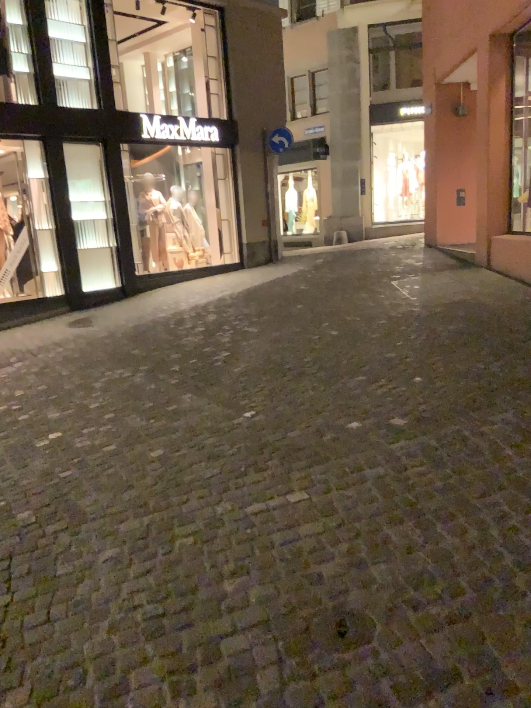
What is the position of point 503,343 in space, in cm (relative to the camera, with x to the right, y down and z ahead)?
(186, -3, 459)

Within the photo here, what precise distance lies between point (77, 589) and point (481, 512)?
1.68m

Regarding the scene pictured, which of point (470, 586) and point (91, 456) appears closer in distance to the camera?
point (470, 586)

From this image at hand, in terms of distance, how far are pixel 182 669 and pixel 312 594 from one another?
1.69ft

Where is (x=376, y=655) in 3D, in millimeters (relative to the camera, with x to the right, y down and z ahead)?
(336, 931, 1775)

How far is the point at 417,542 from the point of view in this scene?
2.31m

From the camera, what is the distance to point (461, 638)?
5.84ft

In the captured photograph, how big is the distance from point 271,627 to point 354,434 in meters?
1.62

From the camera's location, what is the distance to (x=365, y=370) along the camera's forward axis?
4480mm

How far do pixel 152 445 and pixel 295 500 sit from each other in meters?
1.32

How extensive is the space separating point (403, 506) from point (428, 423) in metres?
0.93

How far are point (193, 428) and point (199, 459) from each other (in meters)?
0.52

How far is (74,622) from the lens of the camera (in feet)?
7.11

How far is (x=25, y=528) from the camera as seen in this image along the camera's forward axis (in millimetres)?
2967

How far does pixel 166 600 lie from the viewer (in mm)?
2205

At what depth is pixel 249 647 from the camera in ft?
6.20

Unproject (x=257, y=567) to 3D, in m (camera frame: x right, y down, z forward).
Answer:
(-0.03, 0.87, 2.32)

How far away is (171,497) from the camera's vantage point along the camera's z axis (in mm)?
3039

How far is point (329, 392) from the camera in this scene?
417 cm
